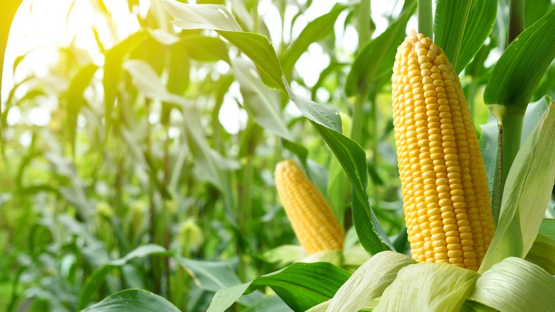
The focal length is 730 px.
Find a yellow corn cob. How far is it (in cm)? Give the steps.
Position in the image: (438, 159)
Edges: (413, 30), (457, 266)
Apparent size = √((457 − 413)² + (266 − 30)²) = 240 px
Physical size ≈ 18.5 cm
Distance from the camera = focal length × physical size ÷ apparent size = 730 × 18.5 ÷ 240 = 56.3 cm
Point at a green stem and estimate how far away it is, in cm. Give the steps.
Position in the image: (506, 153)
Edges: (494, 223), (513, 110)
Apparent size = √((513 − 494)² + (223 − 110)²) = 115 px
Physical size ≈ 9.1 cm
Distance from the camera = focal length × physical size ÷ apparent size = 730 × 9.1 ÷ 115 = 57.8 cm
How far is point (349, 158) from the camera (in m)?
0.583
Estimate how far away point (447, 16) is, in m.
0.586
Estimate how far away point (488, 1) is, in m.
0.589
